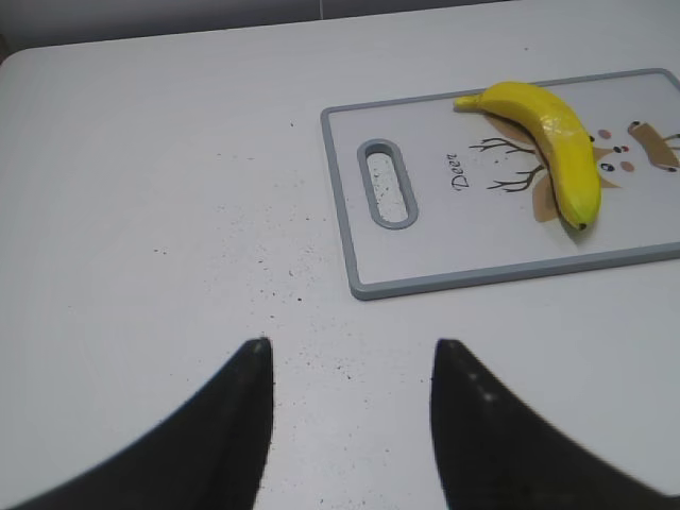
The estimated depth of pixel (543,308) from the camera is 37 cm.
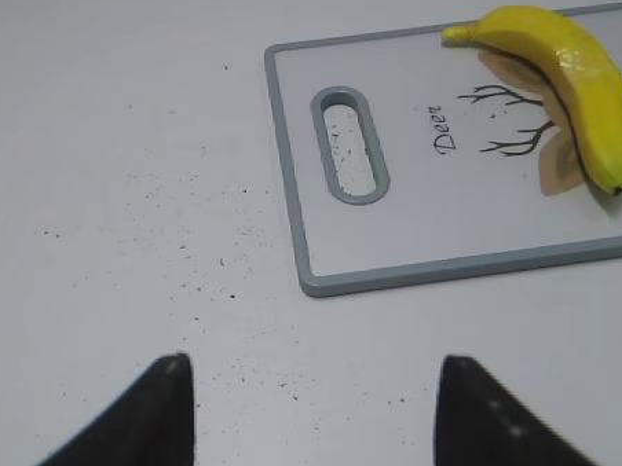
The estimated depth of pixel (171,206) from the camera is 42 cm.
